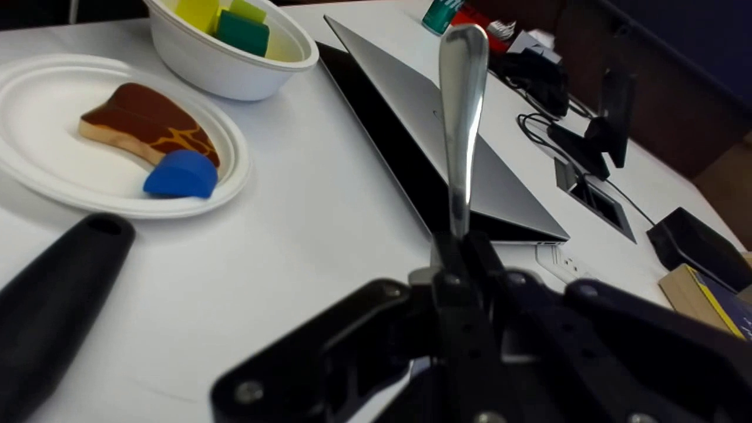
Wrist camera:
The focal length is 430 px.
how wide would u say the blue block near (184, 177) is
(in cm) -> 3.6 cm.
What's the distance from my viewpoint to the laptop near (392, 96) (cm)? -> 47.0 cm.
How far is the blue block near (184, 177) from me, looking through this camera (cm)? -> 24.7 cm.
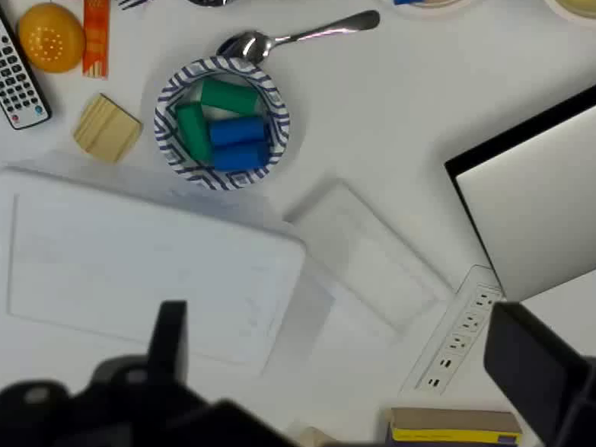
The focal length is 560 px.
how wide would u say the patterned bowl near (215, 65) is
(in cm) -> 14.7 cm.
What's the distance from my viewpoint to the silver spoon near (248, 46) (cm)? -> 60.2 cm.
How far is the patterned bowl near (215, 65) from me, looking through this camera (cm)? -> 59.3 cm.
